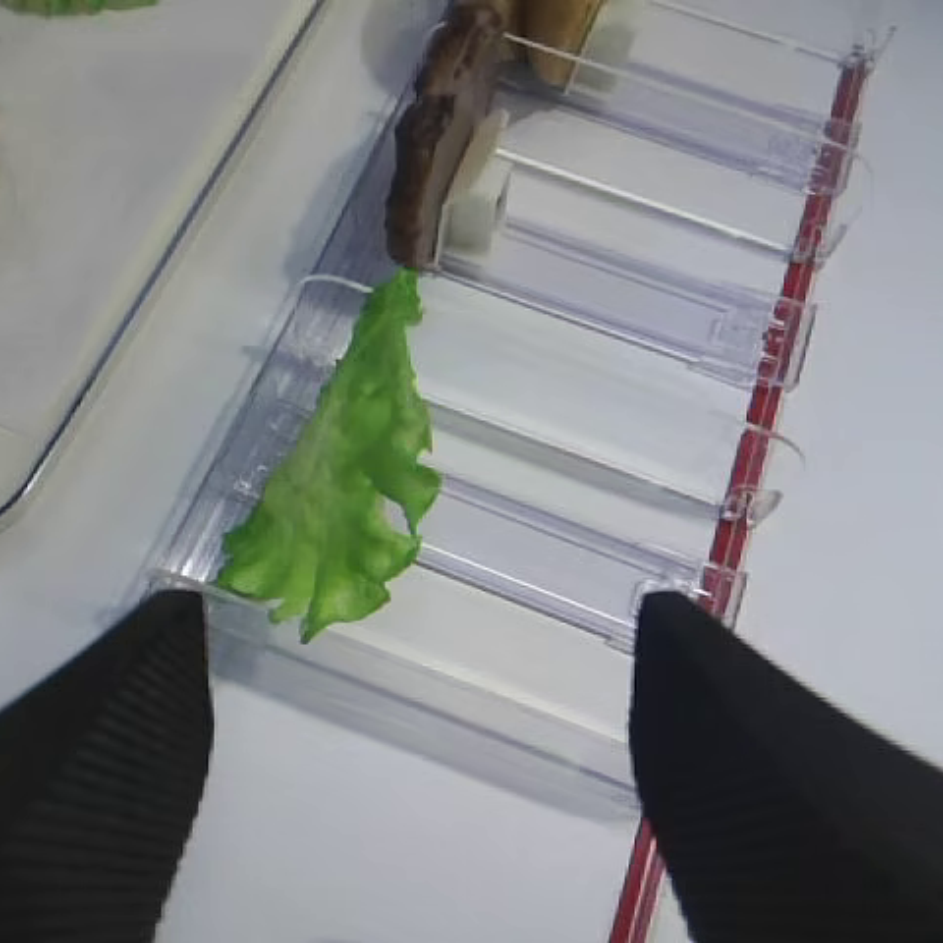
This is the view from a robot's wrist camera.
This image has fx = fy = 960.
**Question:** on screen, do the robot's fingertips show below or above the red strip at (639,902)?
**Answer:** above

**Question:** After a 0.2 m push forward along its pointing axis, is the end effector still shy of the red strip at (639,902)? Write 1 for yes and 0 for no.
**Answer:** 0

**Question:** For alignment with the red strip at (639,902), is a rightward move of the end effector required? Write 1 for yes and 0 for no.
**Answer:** 1

